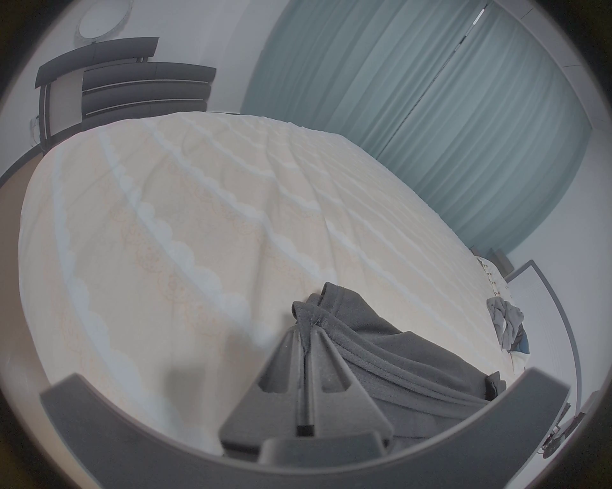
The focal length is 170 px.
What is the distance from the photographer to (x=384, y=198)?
1.411 feet

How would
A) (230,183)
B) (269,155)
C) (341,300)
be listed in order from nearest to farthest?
(341,300) → (230,183) → (269,155)

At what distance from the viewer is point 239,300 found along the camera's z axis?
10.4cm

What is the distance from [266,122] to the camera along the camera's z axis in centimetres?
41.2

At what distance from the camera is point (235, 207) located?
15.5 centimetres

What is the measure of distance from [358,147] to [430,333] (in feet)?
3.96

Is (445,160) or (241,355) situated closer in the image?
(241,355)

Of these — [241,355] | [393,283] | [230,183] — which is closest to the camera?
[241,355]

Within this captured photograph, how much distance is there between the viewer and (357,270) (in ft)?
0.60

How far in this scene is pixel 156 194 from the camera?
0.389ft

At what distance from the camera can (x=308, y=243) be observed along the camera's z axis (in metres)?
0.17

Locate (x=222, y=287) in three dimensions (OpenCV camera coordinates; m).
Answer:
(-0.056, 0.029, 0.104)

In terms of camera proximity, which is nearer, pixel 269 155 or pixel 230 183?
pixel 230 183

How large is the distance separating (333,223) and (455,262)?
546 millimetres

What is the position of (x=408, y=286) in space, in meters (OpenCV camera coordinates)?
(0.153, 0.061, 0.217)

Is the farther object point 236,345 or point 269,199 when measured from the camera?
point 269,199

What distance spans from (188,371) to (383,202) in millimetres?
462

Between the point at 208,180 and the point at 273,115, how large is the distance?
6.266 ft

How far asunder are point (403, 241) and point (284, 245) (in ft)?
0.85

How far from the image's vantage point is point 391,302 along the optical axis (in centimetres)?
17.9

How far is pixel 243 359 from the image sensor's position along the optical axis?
0.08m

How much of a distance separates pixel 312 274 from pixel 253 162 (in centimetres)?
19.1

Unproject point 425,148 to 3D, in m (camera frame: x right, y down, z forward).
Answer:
(0.955, -0.766, 1.012)
